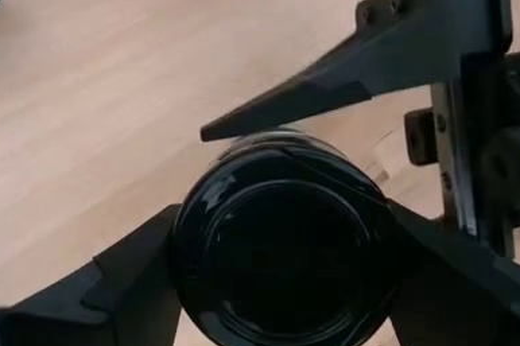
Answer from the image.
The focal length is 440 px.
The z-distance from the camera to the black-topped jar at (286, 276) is 8.0 cm.
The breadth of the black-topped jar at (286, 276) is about 4.3 cm.
